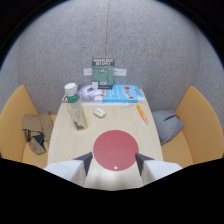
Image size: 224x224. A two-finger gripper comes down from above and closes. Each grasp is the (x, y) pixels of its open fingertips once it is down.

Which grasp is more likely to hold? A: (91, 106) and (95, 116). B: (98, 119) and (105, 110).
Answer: B

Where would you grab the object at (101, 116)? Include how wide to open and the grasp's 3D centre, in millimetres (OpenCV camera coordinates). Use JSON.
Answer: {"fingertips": [[94, 118], [105, 109]], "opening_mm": 83, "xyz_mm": [-59, 7, 427]}

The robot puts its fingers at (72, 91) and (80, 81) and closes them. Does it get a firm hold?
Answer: No

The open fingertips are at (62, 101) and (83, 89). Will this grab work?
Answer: Yes

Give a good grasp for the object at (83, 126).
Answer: [[63, 98], [81, 92]]

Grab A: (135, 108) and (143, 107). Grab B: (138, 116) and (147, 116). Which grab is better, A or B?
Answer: B

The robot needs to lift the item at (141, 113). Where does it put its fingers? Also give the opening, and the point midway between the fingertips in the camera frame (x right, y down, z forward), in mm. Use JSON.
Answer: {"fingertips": [[138, 118], [145, 112]], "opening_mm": 69, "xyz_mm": [158, 15, 439]}

